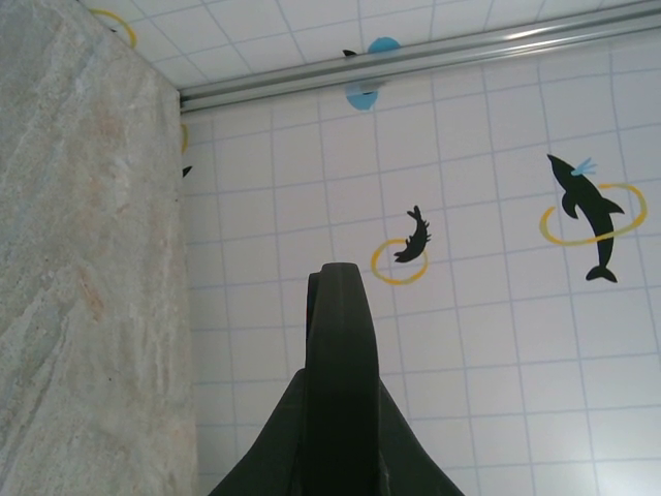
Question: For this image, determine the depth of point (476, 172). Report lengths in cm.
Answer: 57.7 centimeters

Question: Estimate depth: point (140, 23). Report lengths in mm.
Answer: 481 millimeters

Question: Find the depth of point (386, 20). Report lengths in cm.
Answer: 51.9 centimeters

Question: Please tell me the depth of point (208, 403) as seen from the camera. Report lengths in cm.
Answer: 61.8 centimeters

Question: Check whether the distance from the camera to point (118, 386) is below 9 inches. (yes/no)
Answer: no

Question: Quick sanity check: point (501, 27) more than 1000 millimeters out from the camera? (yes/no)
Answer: no

